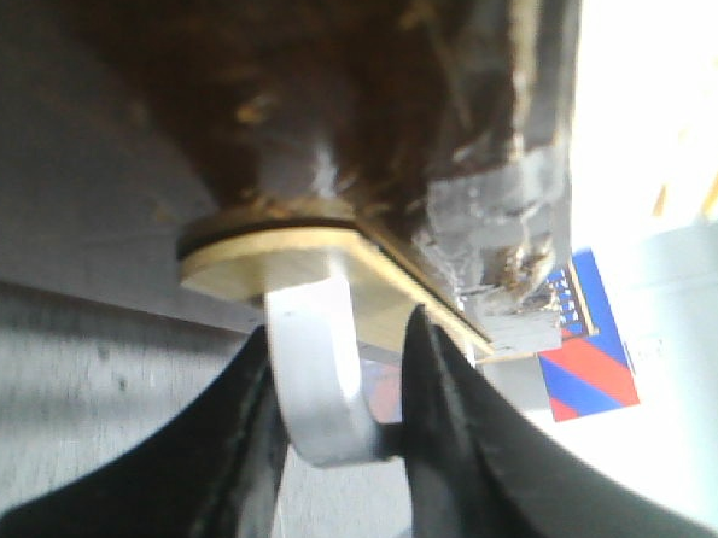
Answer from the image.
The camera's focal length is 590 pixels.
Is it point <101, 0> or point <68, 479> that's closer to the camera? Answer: Looking at point <101, 0> and point <68, 479>, the camera sits closer to point <101, 0>.
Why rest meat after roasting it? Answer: Resting helps the meat keep its juices when it is cut.
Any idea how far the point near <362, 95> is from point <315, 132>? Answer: The segment joining the point near <362, 95> and point <315, 132> has a length of 0.8 centimeters.
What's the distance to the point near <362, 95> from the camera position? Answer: The point near <362, 95> sits 5.9 centimeters from the camera.
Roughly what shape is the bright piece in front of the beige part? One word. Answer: Rectangular
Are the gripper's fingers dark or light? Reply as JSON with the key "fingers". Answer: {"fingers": "dark"}
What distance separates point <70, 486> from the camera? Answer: The distance between the lens and point <70, 486> is 6.8 centimeters.
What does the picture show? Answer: A blurry close-up shows dark gripper fingers near a white strip, with a glossy brown object and a flat beige piece above.
